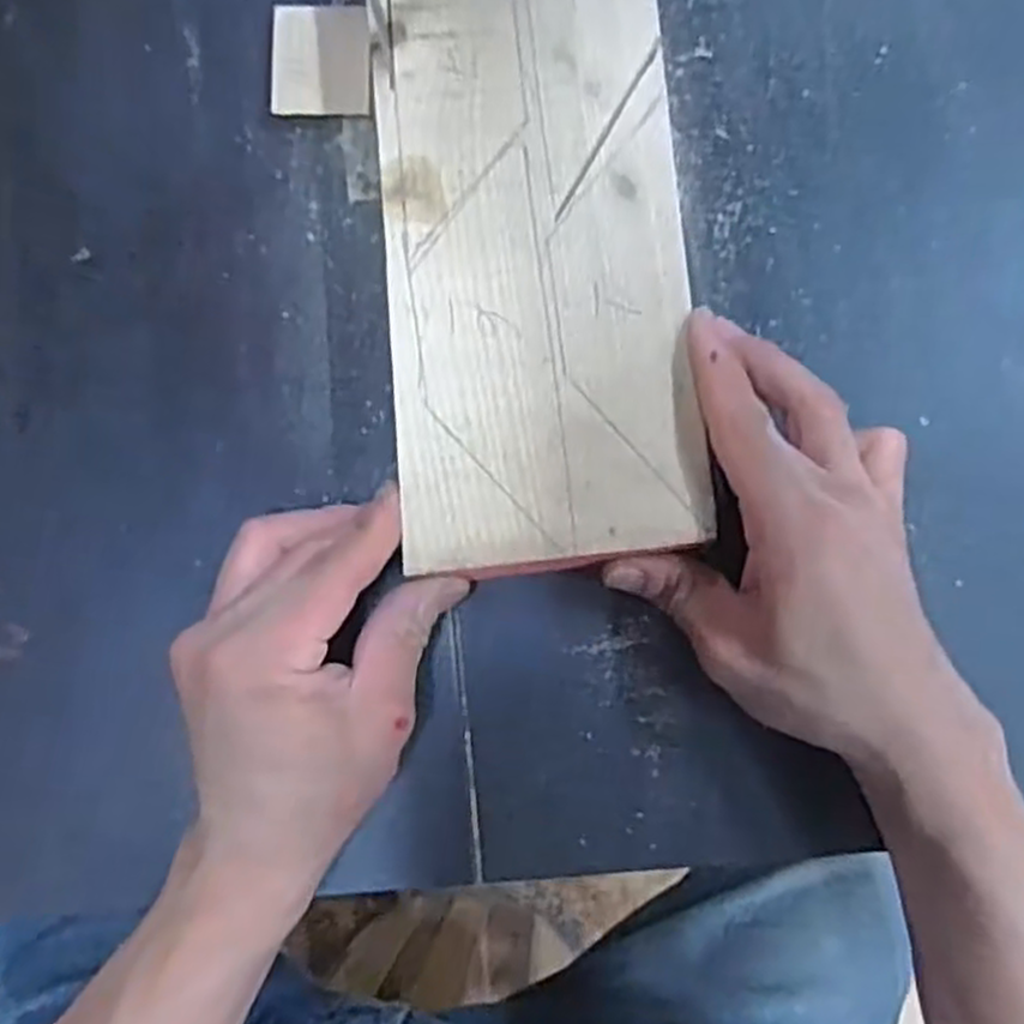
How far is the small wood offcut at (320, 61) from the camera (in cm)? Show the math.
Edges: (320, 5), (320, 118)
True size ≈ 4.8 cm
Size in pixels = 118 - 5 = 113 px
Focal length ≈ 900 px
Distance from the camera = focal length * true size / size in pixels = 900 * 4.8 / 113 = 38.2 cm
